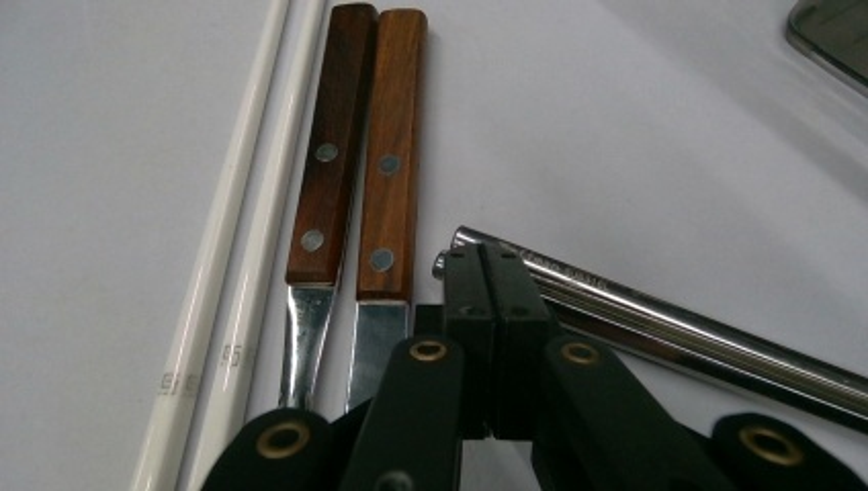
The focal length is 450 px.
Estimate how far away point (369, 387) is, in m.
0.093
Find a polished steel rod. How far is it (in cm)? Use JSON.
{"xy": [645, 326], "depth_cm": 8.7}
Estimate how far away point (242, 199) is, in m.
0.131
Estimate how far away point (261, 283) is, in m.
0.116
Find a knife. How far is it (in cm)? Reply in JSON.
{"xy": [387, 244], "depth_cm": 10.9}
